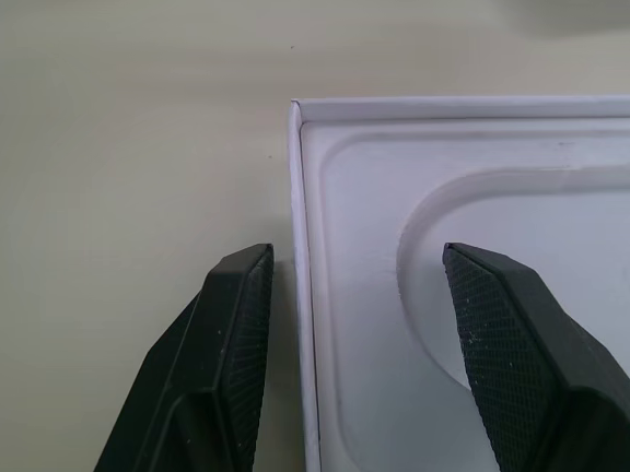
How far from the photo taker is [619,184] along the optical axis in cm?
12.0

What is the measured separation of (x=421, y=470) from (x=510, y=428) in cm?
2.6

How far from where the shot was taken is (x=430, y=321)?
4.01 inches

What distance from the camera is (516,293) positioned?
0.230 ft

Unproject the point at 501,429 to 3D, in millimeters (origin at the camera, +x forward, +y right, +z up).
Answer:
(73, 32, -33)

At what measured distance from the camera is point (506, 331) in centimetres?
7.0

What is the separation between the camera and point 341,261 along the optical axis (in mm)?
103

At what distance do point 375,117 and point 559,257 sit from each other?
0.201 ft

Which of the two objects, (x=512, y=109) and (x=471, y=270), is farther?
(x=512, y=109)

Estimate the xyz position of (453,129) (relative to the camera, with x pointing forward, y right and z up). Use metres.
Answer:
(0.118, 0.038, 0.029)

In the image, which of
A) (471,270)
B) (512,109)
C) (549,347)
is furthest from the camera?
(512,109)

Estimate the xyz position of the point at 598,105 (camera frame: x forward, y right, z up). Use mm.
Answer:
(118, 80, 37)

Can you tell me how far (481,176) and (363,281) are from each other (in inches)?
1.76

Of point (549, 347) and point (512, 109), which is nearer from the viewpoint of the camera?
point (549, 347)

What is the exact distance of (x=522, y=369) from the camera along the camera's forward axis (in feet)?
0.21

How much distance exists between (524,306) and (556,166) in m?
0.07

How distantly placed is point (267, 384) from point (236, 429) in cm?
2.6

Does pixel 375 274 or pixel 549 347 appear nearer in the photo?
pixel 549 347

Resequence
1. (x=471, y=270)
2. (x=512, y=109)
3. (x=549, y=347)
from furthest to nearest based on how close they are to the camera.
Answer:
1. (x=512, y=109)
2. (x=471, y=270)
3. (x=549, y=347)

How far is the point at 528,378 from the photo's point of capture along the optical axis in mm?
64

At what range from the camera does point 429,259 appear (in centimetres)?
10.9

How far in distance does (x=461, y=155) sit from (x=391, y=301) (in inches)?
1.80

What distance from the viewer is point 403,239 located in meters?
0.11
